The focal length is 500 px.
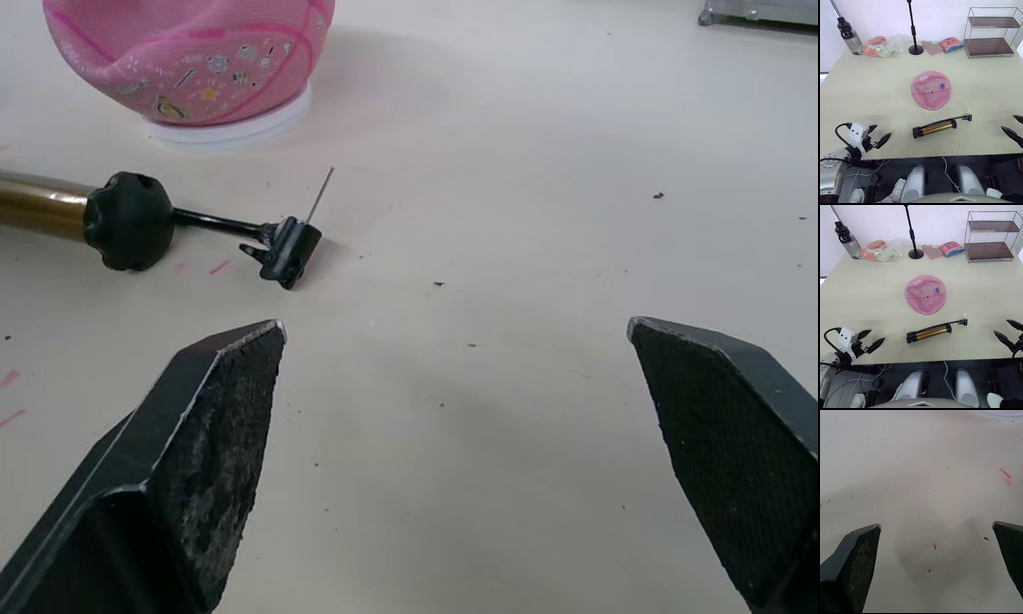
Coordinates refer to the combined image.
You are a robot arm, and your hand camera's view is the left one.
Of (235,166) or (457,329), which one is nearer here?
(457,329)

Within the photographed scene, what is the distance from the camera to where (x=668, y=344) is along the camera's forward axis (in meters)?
0.089

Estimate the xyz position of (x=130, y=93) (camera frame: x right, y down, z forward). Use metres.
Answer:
(-0.156, -0.118, 0.277)

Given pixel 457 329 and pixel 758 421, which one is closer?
pixel 758 421

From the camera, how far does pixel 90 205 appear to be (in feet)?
0.711

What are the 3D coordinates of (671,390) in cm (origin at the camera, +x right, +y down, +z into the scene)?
(4.6, 1.5, 8.8)

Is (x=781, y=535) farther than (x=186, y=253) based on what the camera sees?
No

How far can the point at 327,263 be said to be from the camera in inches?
9.00

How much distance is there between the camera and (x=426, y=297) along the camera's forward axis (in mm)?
207

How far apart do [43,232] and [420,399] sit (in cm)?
21.9

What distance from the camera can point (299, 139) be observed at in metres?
0.316

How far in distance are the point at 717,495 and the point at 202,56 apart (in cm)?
28.8

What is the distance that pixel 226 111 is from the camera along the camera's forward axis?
0.296m

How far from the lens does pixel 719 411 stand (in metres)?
0.074

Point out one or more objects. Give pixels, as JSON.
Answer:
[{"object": "white ring", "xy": [238, 124]}, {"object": "needle", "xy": [320, 195]}]

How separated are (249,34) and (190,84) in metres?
0.043

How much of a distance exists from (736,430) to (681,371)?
16 mm

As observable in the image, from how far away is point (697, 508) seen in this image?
0.080 m
